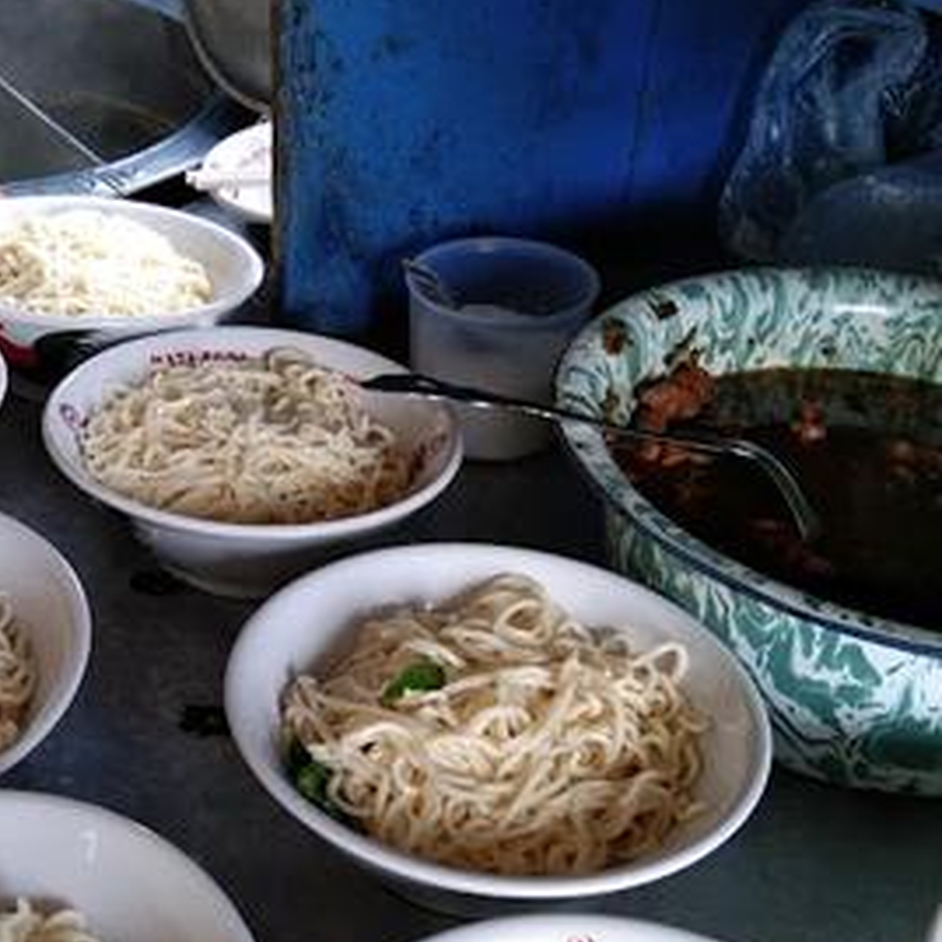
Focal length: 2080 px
The estimated distance from the white ceramic bowl near (449, 576) to the bowl of noodles near (499, 723) is 69 millimetres.
Of the pair the point at (414, 243) and the bowl of noodles near (499, 723), the one farther out is the point at (414, 243).
The distance from the camera to the white ceramic bowl near (449, 576) is 702 millimetres.
The point at (639, 211) sits 945 millimetres from the camera.
Relative to the camera, the point at (267, 425) sits at a depth of 782 millimetres.
